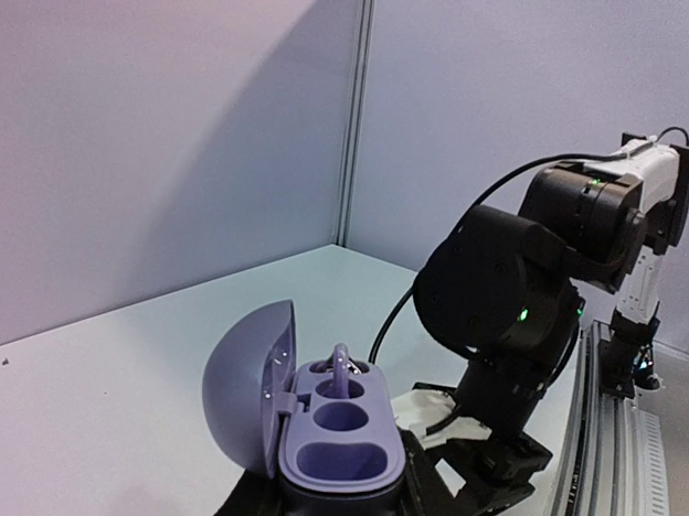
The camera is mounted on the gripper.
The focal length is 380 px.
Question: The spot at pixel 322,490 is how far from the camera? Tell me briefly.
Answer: It's 61 mm away.

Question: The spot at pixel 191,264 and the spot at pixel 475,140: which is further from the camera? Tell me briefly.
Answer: The spot at pixel 475,140 is more distant.

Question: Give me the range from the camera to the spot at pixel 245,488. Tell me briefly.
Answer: It's about 64 mm away.

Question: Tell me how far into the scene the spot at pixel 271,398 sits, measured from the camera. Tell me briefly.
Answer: Roughly 76 mm.

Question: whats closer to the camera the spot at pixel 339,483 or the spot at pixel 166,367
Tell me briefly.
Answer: Going with the spot at pixel 339,483.

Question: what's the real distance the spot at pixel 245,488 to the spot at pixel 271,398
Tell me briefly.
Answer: Straight line: 21 mm.

